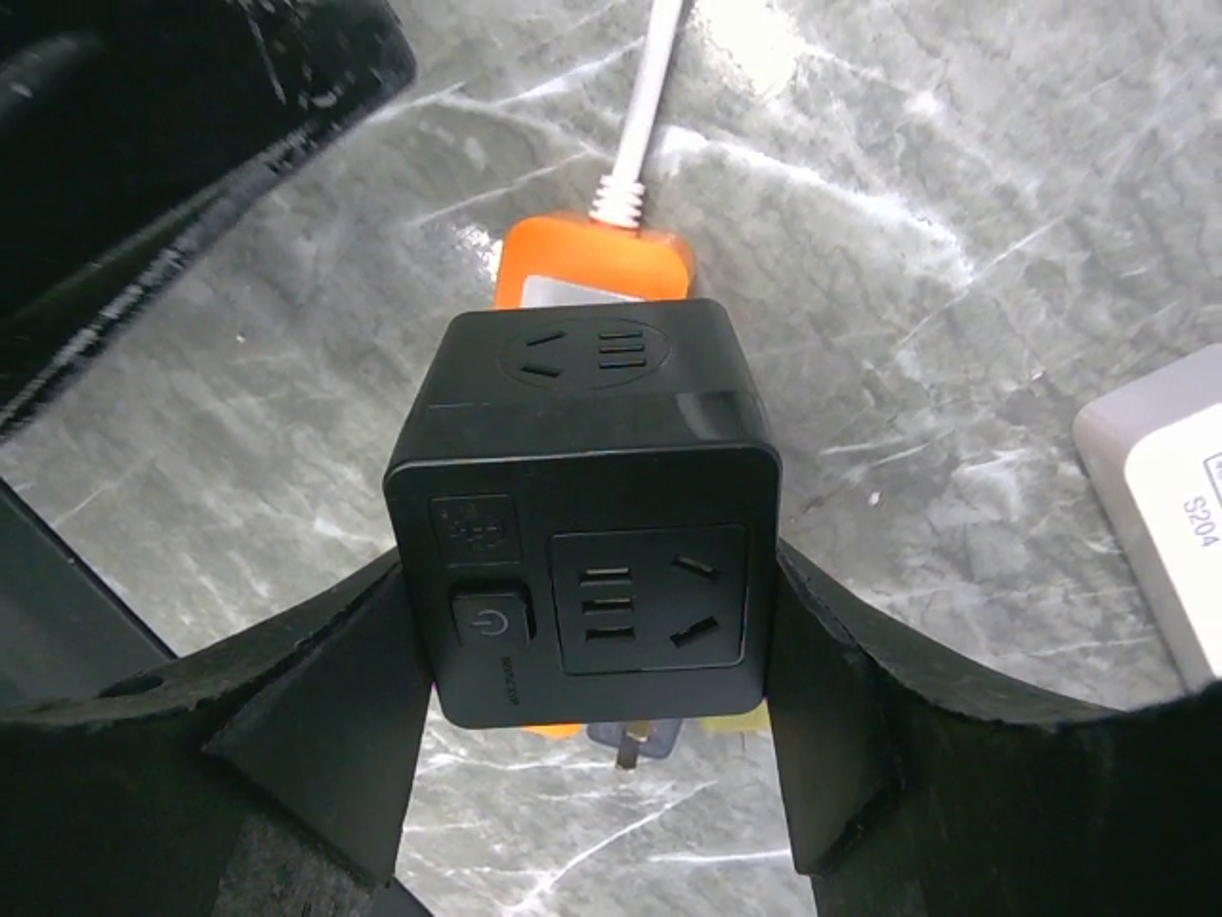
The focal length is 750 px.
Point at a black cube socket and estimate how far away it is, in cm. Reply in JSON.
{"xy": [583, 476], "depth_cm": 10.9}
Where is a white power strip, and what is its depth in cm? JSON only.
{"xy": [1148, 440], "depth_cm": 18.8}
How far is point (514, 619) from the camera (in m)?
0.122
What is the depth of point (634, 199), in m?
0.202
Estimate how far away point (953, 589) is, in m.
0.242
